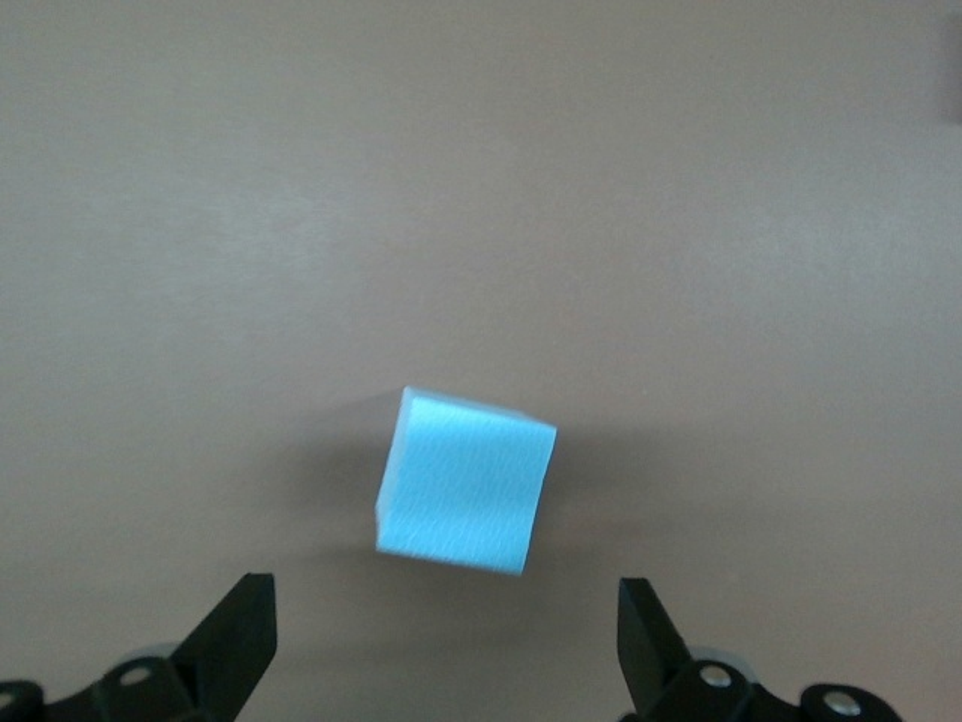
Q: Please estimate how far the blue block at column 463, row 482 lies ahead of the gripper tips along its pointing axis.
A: 5.0 centimetres.
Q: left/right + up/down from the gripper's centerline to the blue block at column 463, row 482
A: 0.2 centimetres to the right; 1.6 centimetres up.
